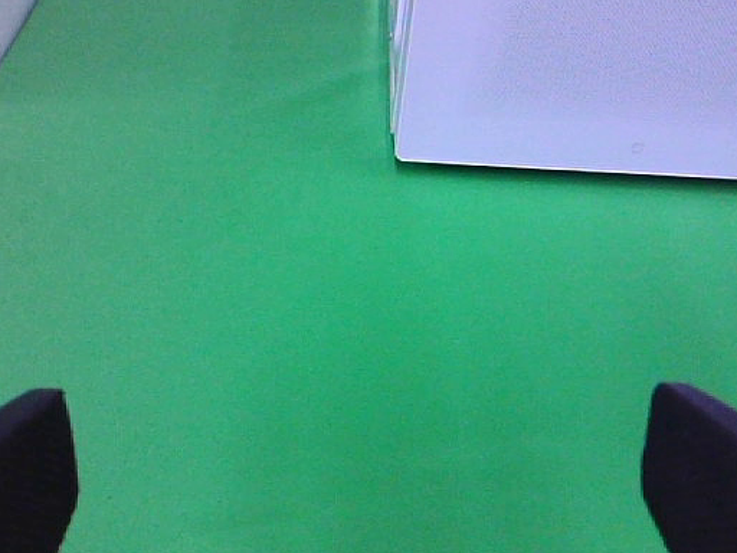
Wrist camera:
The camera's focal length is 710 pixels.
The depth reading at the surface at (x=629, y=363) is 43.2 cm.
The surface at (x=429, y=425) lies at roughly 40.1 cm from the camera.
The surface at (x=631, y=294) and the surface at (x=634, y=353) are 4.7 cm apart.
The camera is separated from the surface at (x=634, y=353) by 43.6 cm.
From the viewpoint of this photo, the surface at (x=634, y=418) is 40.8 cm away.
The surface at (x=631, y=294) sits 46.6 cm from the camera.
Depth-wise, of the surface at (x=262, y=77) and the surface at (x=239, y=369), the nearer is the surface at (x=239, y=369).
